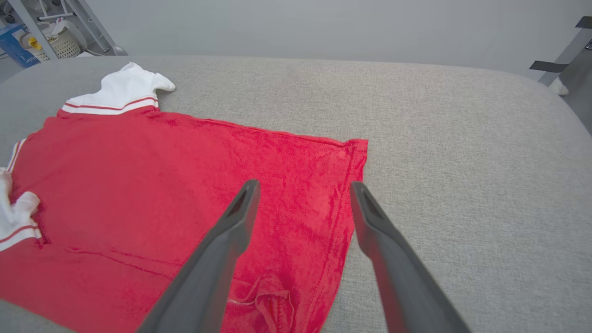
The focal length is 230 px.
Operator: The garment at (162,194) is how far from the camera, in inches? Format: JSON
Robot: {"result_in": 8.6}
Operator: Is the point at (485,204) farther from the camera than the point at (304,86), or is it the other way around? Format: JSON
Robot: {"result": "point at (304,86)"}
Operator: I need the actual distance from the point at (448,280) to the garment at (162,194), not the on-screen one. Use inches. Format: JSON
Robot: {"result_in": 10.1}
